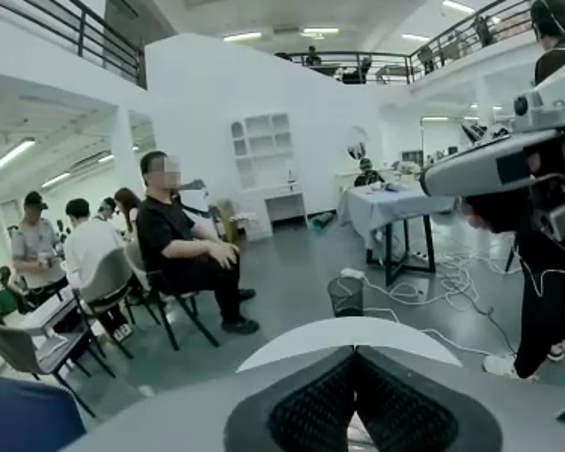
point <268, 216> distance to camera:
4.38 meters
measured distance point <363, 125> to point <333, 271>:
3.51 meters
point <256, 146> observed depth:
4.33 meters
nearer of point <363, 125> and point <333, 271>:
Point <333, 271>
